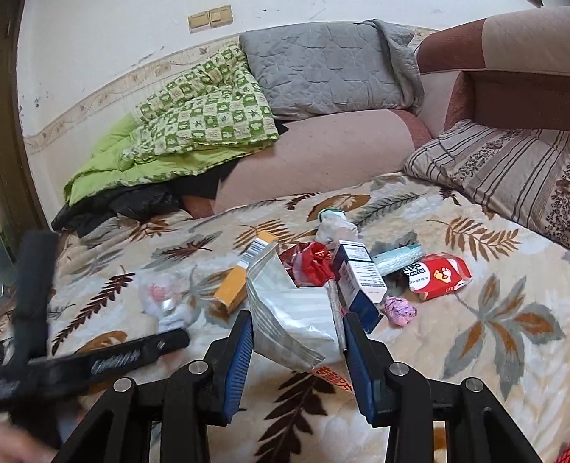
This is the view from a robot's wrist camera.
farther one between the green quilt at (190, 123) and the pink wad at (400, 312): the green quilt
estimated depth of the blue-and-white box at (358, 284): 243 millimetres
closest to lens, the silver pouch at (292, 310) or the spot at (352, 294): the silver pouch at (292, 310)
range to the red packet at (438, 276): 259 millimetres
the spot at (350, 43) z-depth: 699 millimetres
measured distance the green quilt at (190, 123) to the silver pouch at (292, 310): 693 millimetres
